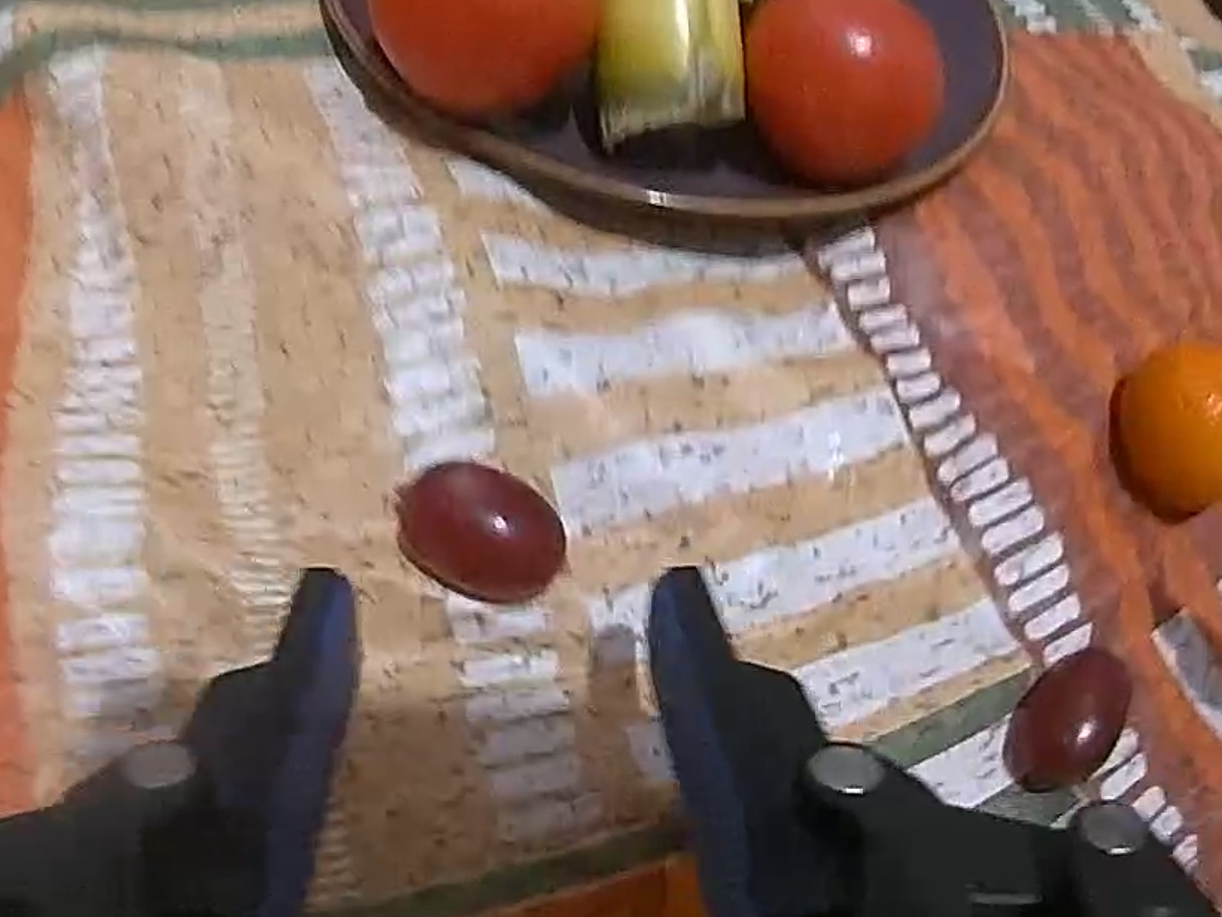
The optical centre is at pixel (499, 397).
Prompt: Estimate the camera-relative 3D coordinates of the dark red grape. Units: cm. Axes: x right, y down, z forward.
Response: (-0.4, 2.6, 14.3)

